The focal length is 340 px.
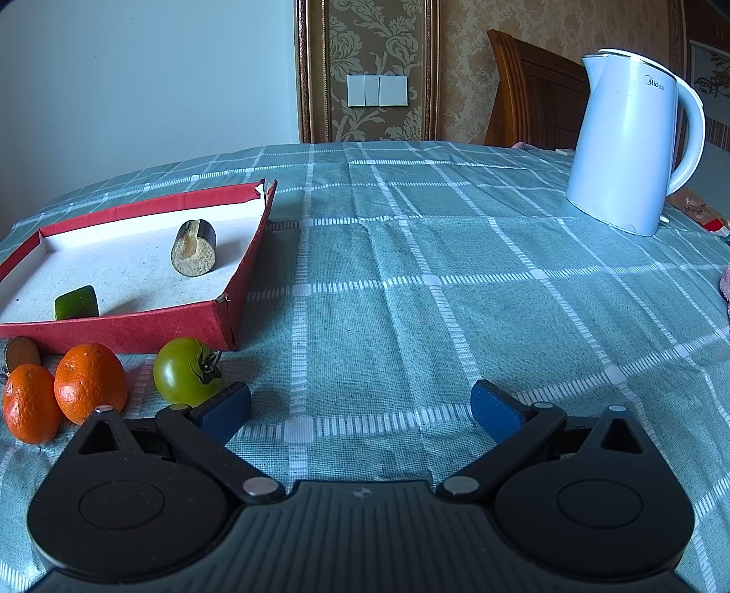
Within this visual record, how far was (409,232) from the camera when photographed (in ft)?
0.952

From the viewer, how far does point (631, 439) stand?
62 millimetres

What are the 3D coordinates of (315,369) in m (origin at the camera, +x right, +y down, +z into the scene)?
(-0.023, 0.033, 0.169)

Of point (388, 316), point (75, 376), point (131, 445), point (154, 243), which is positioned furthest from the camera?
point (154, 243)

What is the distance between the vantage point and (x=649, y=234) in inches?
12.70

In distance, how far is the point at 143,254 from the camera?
0.265m

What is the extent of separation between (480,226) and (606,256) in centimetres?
13.5

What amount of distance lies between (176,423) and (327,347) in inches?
4.33

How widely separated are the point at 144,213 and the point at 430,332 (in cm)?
30.5

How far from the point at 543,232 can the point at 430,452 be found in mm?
265

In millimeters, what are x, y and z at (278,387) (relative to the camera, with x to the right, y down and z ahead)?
(-40, 40, 160)

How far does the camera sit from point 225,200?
12.04 inches

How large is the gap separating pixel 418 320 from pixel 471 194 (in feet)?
0.800

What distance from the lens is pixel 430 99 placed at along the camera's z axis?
84.0 centimetres

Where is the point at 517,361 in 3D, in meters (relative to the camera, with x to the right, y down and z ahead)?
(0.085, 0.032, 0.172)

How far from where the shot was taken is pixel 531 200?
14.98 inches

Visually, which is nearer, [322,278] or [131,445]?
[131,445]

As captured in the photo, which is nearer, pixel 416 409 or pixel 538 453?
pixel 538 453

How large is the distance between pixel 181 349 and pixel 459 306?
0.161m

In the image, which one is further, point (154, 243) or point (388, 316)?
point (154, 243)

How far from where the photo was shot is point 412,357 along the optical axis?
17.6cm

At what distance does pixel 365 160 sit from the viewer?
1.579 ft

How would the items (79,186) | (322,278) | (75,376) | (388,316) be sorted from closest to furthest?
(75,376)
(388,316)
(322,278)
(79,186)
